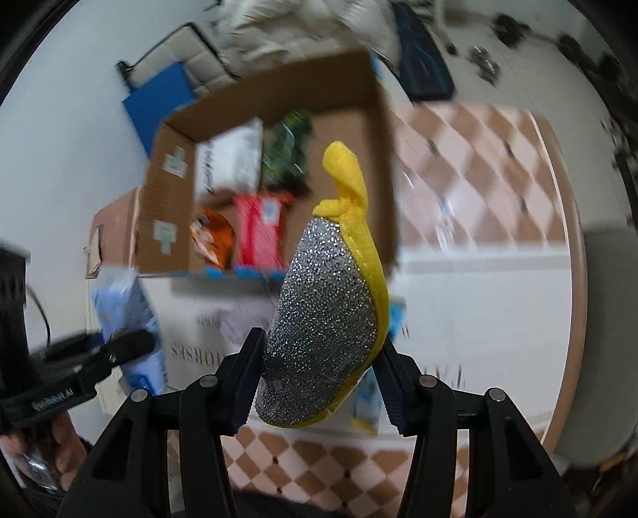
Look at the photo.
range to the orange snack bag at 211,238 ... 31.6cm
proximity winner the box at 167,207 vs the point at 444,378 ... the point at 444,378
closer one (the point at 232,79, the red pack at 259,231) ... the red pack at 259,231
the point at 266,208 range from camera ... 30.3cm
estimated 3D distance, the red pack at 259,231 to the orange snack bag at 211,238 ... 7.6cm
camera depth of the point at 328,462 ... 28.4cm
